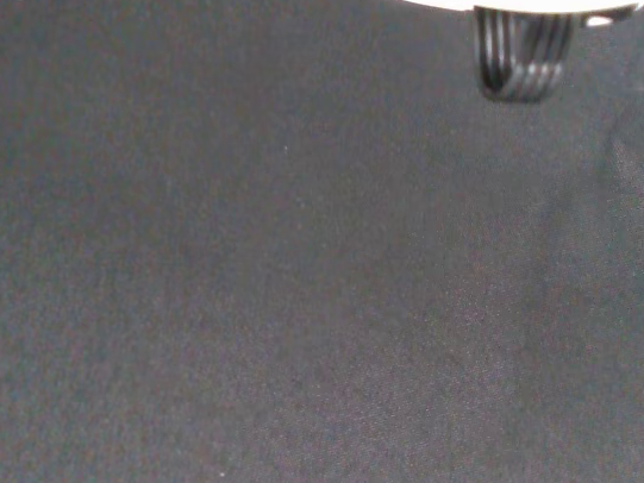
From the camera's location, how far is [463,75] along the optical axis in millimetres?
237

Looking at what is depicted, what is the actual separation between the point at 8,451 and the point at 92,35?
0.441ft

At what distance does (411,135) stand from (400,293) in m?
0.052

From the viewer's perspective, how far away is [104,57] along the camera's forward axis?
0.231 m

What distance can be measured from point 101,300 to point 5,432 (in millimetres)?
51

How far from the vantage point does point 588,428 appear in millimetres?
242

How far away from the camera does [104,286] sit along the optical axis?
0.232 metres

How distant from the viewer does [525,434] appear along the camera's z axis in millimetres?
241

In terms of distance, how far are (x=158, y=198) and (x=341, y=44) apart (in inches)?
3.03

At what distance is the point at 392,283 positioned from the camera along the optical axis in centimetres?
23.7

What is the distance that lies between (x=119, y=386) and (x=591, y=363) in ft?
0.502

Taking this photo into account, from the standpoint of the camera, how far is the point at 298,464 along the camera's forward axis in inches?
9.31

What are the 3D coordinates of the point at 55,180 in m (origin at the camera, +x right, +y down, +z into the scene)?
(-0.084, -0.019, 0.231)

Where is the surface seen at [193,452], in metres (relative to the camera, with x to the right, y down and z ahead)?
(-0.041, 0.068, 0.234)

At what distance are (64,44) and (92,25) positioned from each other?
0.011 meters

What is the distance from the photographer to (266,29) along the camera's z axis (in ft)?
0.766

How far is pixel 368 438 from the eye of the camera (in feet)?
0.780

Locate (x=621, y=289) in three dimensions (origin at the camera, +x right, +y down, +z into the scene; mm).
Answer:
(98, 16, 242)
